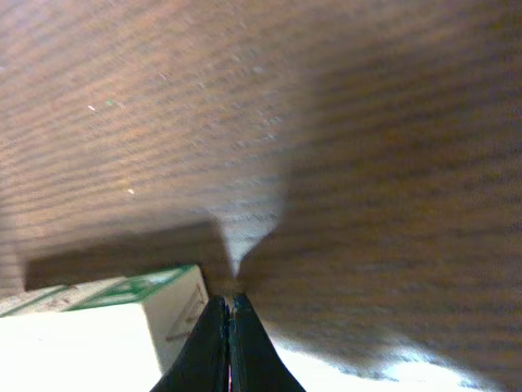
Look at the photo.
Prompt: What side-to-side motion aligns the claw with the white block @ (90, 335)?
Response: Left 3.4 centimeters.

